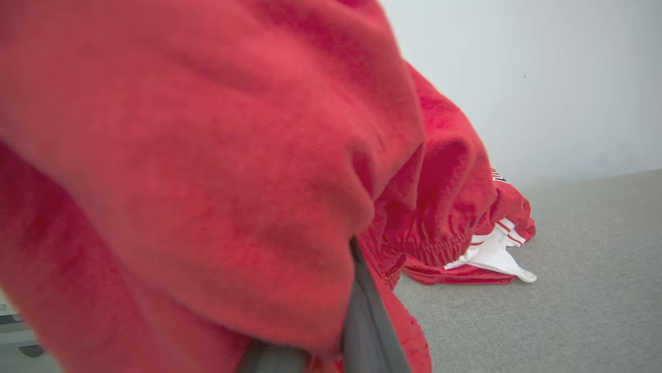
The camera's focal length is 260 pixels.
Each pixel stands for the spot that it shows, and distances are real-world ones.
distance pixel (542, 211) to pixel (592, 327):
210 mm
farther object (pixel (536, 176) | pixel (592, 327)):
pixel (536, 176)
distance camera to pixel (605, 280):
250 mm
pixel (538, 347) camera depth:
214 mm
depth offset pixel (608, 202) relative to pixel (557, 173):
-364 mm
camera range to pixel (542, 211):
376 mm
